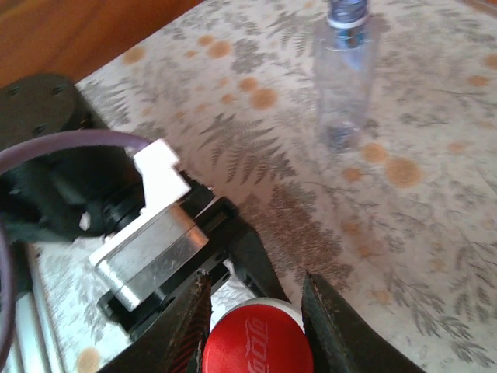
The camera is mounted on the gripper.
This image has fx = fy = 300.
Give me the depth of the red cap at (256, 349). roughly 0.08m
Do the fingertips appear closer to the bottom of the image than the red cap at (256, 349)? no
